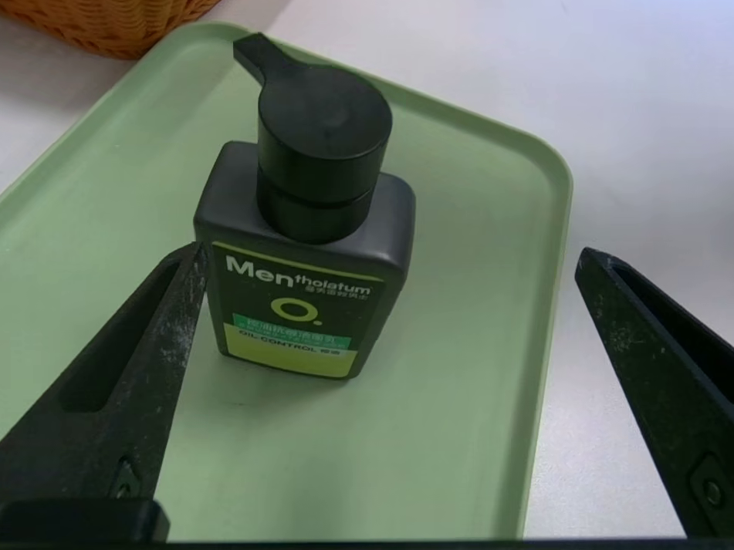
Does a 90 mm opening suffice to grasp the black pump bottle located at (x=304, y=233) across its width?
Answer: Yes.
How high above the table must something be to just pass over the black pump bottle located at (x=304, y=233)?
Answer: 137 mm.
